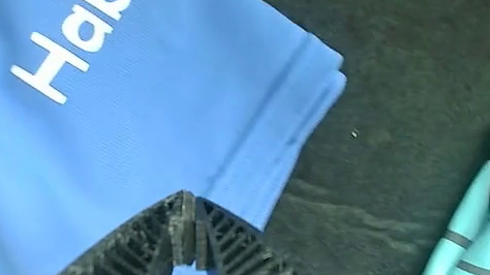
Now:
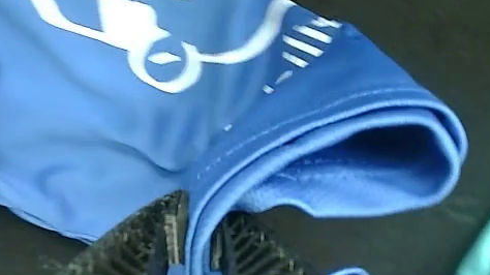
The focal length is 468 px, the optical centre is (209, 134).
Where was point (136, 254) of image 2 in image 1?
on the gripper
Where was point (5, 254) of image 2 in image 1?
out of view
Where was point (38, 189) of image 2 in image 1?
out of view
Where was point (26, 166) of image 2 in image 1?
out of view
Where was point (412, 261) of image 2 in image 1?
out of view
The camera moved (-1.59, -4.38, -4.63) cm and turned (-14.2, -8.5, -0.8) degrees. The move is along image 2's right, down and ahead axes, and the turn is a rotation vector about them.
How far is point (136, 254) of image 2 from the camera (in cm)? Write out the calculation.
Same point in image 1: it moves with the camera, so can't triangulate
Depth by eye: about 10.5 cm
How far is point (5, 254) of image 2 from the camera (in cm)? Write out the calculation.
Same point in image 1: out of view, so can't triangulate
Depth by eye: about 25.7 cm
